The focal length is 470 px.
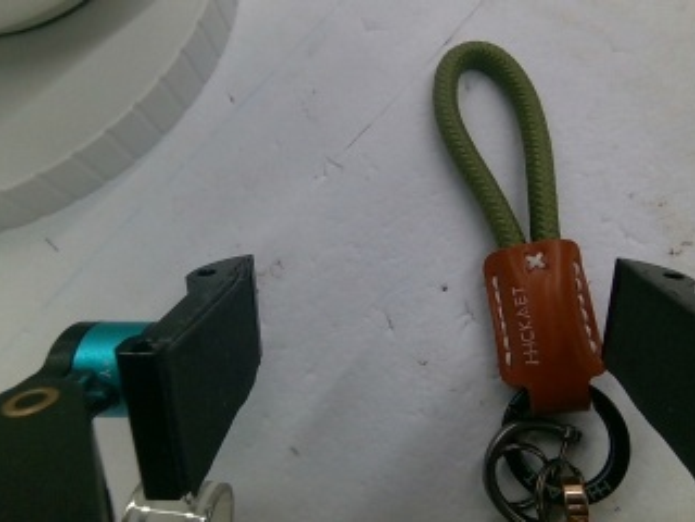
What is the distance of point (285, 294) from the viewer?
0.13 m

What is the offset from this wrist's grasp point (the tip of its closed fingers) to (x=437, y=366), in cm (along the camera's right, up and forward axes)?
(0.4, -1.9, 0.5)

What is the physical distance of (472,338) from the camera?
0.388 ft

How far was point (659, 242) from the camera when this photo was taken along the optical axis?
12.0cm

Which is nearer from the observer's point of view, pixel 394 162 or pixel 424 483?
pixel 424 483

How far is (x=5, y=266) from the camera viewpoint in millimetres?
136

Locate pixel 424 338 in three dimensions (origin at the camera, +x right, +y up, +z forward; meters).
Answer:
(0.020, -0.020, 0.119)

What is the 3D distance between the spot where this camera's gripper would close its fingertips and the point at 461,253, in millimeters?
19

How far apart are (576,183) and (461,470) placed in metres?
0.08

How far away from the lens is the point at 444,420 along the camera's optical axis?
0.11 meters

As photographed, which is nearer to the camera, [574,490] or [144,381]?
[144,381]

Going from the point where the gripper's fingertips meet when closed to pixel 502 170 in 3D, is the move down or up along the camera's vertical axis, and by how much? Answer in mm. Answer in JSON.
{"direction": "up", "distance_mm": 33}

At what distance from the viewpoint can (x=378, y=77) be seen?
0.14 m

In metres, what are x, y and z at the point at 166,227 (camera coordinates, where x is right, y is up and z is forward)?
(-0.050, 0.009, 0.135)

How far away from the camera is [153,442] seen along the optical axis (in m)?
0.07

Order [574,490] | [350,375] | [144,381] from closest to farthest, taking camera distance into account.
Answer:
[144,381], [574,490], [350,375]

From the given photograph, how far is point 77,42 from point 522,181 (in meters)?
0.13

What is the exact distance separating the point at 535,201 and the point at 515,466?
65 mm

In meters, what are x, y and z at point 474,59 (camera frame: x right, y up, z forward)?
(0.038, 0.059, 0.136)

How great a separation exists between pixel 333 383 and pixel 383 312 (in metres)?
0.02

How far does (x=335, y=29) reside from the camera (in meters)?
0.15

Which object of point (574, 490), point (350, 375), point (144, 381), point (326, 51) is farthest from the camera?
point (326, 51)

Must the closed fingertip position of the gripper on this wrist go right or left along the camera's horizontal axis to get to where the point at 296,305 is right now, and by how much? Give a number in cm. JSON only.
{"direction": "left", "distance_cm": 3.2}

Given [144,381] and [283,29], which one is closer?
[144,381]

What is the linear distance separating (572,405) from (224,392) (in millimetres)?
75

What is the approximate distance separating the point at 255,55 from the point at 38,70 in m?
0.06

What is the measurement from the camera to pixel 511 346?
107 millimetres
